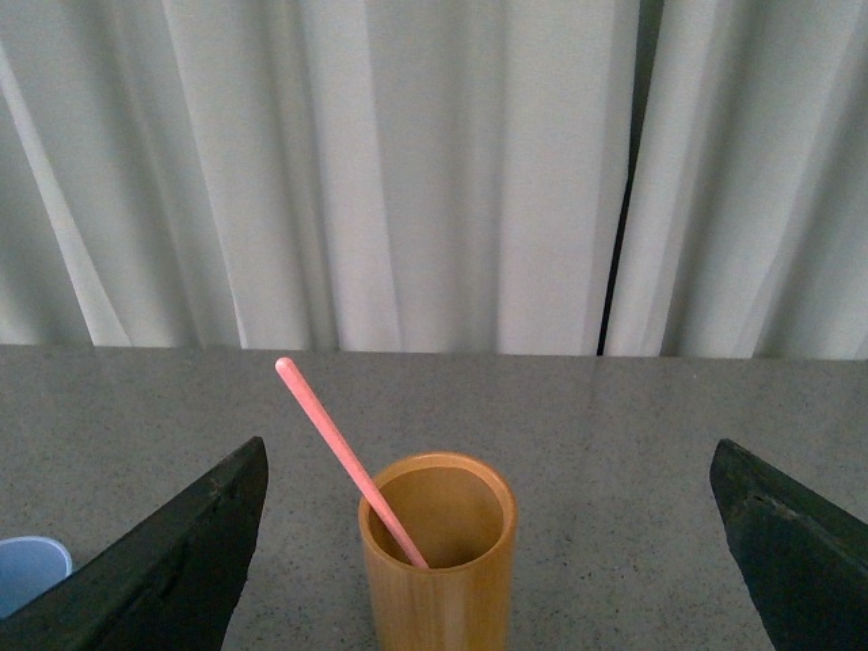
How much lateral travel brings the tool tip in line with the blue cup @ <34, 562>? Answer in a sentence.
Measured sideways from the fingers, the position of the blue cup @ <34, 562> is 0.229 metres to the left.
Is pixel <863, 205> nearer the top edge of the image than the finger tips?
Yep.
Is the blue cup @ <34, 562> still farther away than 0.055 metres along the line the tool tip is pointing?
Yep.
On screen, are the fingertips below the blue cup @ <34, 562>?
Nope.
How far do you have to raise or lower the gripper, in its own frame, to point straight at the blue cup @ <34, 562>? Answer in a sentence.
In the end effector's frame, the vertical correction needed to align with the blue cup @ <34, 562> is 0.187 metres down.
